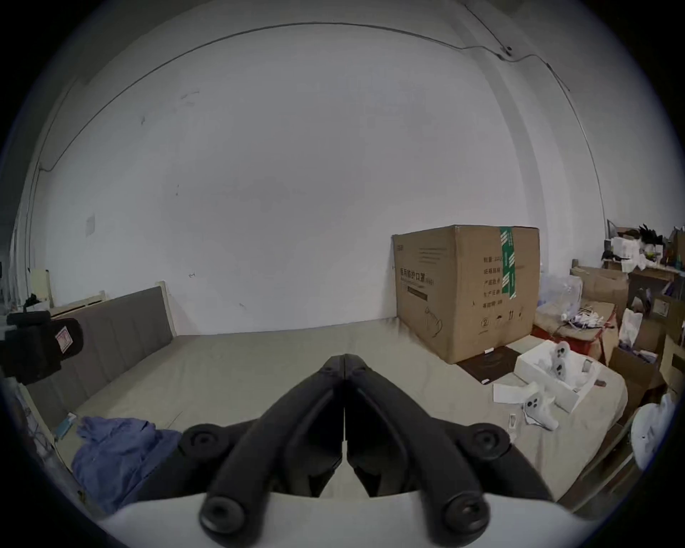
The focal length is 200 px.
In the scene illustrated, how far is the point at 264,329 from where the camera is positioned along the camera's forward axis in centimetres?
113.3

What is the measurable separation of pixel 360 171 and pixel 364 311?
0.833 metres

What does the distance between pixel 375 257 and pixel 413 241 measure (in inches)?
12.03

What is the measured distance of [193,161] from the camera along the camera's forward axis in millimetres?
948

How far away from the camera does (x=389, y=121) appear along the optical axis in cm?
104.3

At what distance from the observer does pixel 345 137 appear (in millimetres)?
1044

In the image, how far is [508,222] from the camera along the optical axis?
4.021ft

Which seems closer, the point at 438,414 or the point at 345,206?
the point at 438,414

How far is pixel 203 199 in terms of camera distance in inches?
39.24

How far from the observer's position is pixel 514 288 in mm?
613

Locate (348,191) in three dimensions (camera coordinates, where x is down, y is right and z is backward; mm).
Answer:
(-472, 32, -1094)

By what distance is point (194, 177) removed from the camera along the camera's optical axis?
38.05 inches

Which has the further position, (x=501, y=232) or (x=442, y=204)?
(x=442, y=204)

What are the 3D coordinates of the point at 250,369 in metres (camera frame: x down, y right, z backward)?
(0.383, -0.372, -0.710)

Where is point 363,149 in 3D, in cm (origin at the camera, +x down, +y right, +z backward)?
(-74.8, 12.3, -106.5)

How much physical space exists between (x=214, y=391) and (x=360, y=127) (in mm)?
1517

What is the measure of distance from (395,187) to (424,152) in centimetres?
34.7

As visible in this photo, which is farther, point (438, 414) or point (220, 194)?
point (220, 194)

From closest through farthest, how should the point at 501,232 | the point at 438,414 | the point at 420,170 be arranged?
1. the point at 438,414
2. the point at 501,232
3. the point at 420,170

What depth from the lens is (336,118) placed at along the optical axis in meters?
1.020

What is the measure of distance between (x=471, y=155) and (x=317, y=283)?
4.635ft

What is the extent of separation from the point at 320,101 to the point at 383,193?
755 mm

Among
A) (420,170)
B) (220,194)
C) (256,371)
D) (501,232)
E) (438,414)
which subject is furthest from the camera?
(420,170)
